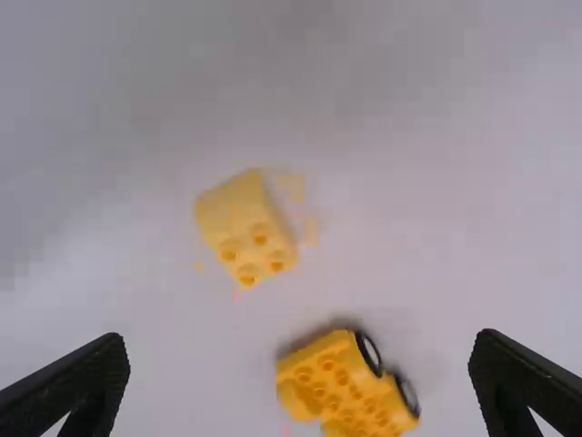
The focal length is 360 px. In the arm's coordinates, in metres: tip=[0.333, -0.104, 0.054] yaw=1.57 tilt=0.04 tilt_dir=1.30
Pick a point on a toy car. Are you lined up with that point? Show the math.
Toy car: pixel (334, 381)
Spot straight below the gripper: (292, 210)
Gap right in the image ~ 0.021 m
Gap up in the image ~ -0.099 m
Image right, in the arm's axes = (cos(yaw), sin(yaw)) = (cos(1.57), sin(1.57)) = (0.001, 1.000)
Image up, in the arm's axes = (-sin(yaw), cos(yaw)) = (-1.000, 0.001)
Move = gap right * image right + gap up * image up = 0.021 * (0.001, 1.000) + (-0.099) * (-1.000, 0.001) = (0.099, 0.021) m
Target = tip + move = (0.333, -0.104) + (0.099, 0.021) = (0.432, -0.083) m
Distance to move = sqrt(0.099**2 + 0.021**2) = 0.101 m
Lined up (within 0.02 m)? 0.101 >= 0.02, so no
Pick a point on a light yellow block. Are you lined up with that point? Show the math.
Light yellow block: pixel (241, 222)
Spot straight below the gripper: (292, 210)
Gap right in the image ~ -0.023 m
Gap up in the image ~ 0.005 m, after correcting for the viewing angle (in raw pixels, the point is below the landing spot)
Image right, in the arm's axes = (cos(yaw), sin(yaw)) = (cos(1.57), sin(1.57)) = (0.001, 1.000)
Image up, in the arm's axes = (-sin(yaw), cos(yaw)) = (-1.000, 0.001)
Move = gap right * image right + gap up * image up = -0.023 * (0.001, 1.000) + 0.005 * (-1.000, 0.001) = (-0.005, -0.023) m
Target = tip + move = (0.333, -0.104) + (-0.005, -0.023) = (0.328, -0.127) m
Distance to move = sqrt((-0.005)**2 + (-0.023)**2) = 0.024 m
Lined up (within 0.02 m)? 0.024 >= 0.02, so no
